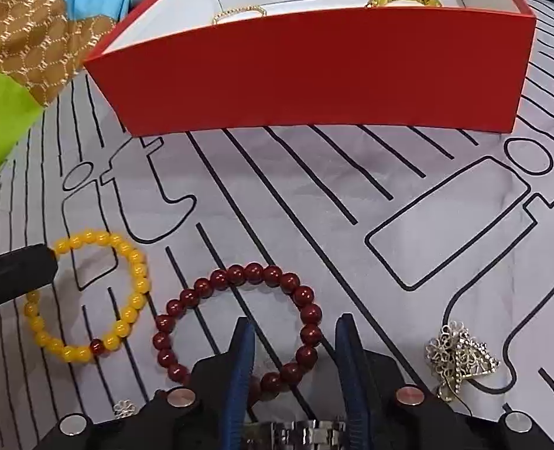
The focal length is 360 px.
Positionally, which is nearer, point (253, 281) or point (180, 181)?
point (253, 281)

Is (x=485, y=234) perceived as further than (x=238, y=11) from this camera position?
No

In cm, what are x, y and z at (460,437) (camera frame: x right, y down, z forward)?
(3.7, 4.3, 5.7)

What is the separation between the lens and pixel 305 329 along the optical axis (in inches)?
4.86

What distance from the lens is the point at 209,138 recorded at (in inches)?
7.78

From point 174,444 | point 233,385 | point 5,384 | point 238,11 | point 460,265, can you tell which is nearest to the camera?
point 174,444

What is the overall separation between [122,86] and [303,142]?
0.108m

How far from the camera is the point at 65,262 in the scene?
0.180 m

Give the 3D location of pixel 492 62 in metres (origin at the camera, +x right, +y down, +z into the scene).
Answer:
(0.088, -0.069, 0.121)

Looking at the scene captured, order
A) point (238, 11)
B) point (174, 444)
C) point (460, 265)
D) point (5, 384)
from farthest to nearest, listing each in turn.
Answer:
point (238, 11) > point (5, 384) > point (460, 265) > point (174, 444)

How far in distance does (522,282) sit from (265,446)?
0.107 metres

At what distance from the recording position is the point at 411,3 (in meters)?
0.239

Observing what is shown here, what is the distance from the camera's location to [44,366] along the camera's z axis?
149mm

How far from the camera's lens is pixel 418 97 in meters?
0.149

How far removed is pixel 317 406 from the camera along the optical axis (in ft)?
0.368

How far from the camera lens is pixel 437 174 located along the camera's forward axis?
0.146 m

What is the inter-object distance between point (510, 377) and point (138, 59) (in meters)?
0.214

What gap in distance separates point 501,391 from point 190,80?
0.628 feet

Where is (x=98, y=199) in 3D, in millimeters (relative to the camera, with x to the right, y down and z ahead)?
(-106, -16, 198)

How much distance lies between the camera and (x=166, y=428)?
6.4 centimetres

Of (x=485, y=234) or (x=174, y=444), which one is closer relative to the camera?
(x=174, y=444)

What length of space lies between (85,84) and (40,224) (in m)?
0.168

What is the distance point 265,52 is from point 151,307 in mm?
122
